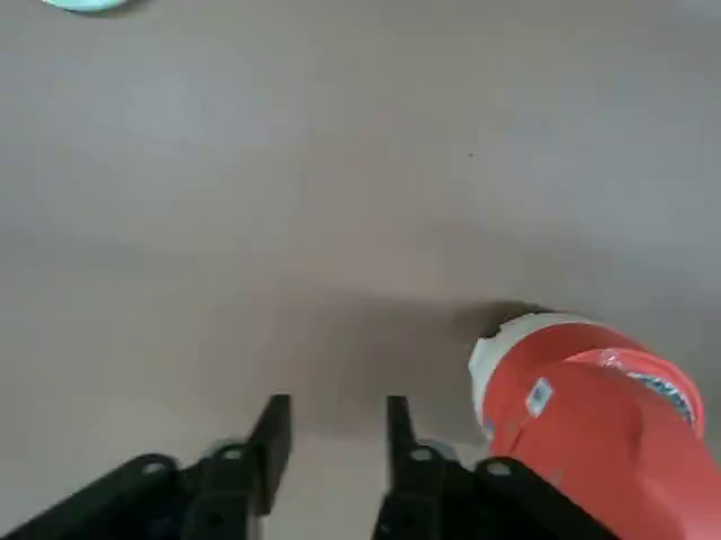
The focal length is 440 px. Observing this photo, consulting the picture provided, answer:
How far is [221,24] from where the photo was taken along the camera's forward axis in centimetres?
43.9

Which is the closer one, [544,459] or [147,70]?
[544,459]

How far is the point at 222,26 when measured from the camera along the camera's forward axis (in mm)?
439

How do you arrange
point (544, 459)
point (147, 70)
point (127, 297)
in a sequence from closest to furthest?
1. point (544, 459)
2. point (147, 70)
3. point (127, 297)

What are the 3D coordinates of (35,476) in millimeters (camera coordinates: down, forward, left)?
(257, 555, 418)

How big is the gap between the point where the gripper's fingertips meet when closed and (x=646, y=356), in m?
0.328

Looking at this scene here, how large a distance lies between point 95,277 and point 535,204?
50.8 centimetres

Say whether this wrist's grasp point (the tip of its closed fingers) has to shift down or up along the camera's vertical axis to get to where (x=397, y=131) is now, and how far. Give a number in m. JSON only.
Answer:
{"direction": "up", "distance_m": 0.207}

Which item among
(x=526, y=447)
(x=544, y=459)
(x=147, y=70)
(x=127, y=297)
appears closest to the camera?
(x=544, y=459)

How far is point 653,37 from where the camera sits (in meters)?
0.454

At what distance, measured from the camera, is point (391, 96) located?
46.0 cm

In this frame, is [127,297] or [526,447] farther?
[127,297]

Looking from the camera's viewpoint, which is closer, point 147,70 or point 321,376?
point 147,70

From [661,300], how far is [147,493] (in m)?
0.592

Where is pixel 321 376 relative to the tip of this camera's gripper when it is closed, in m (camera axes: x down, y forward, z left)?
(0.072, 0.377, 0.041)

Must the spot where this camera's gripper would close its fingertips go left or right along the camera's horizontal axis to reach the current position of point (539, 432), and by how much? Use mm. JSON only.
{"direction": "right", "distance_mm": 141}

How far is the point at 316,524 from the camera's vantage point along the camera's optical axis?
0.584 meters

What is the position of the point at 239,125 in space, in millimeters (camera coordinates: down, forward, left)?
(-160, 462, 130)

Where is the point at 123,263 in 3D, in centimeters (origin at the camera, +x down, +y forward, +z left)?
(-1.4, 49.3, 27.1)

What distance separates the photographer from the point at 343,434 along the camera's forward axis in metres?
0.553

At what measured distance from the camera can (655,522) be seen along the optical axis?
0.763 feet

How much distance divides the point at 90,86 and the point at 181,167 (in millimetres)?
119

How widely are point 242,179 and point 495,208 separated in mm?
282

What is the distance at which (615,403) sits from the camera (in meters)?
0.297

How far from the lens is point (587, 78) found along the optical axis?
46.1cm

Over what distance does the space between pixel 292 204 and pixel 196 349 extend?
20.9 centimetres

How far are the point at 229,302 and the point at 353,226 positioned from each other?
0.169m
